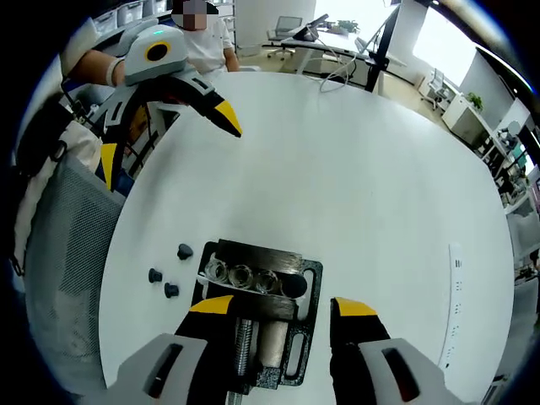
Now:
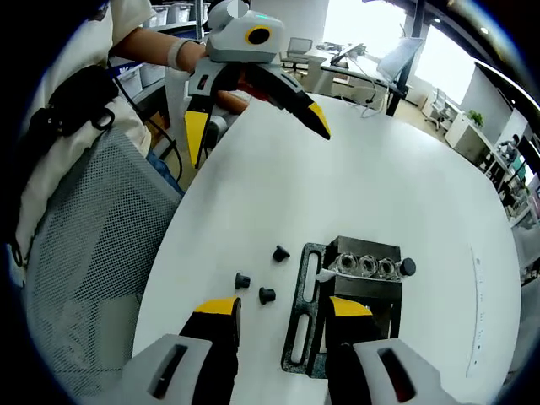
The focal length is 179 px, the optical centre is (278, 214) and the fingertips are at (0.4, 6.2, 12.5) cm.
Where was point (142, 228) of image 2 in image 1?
[98, 230]
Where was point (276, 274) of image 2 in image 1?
[180, 271]
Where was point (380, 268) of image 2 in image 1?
[258, 281]
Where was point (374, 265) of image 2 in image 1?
[251, 276]
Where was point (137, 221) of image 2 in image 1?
[94, 225]
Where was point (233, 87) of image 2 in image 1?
[158, 98]
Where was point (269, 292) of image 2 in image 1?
[170, 288]
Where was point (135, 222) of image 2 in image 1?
[93, 225]
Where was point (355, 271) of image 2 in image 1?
[226, 280]
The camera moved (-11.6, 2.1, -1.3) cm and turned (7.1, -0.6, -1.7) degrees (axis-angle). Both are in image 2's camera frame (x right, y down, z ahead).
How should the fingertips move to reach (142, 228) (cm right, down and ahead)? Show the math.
Match in image 1: (98, 230)
Lens distortion: too large to triangulate
Depth by eye: about 20.0 cm
Right of the camera: about -19.5 cm
Down from the camera: about 2.0 cm
From the fingertips = (right, down, depth) - fingertips = (-19.5, 2.0, 20.0) - (0.4, 6.2, 12.5) = (-19.9, -4.2, 7.5) cm
Would closing now pinch that exact spot? no
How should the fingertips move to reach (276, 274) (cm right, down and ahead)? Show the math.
Match in image 1: (180, 271)
Lens distortion: too large to triangulate
Depth by eye: about 19.2 cm
Right of the camera: about -0.3 cm
Down from the camera: about 6.8 cm
From the fingertips = (right, down, depth) - fingertips = (-0.3, 6.8, 19.2) - (0.4, 6.2, 12.5) = (-0.7, 0.6, 6.7) cm
Would closing now pinch that exact spot? no
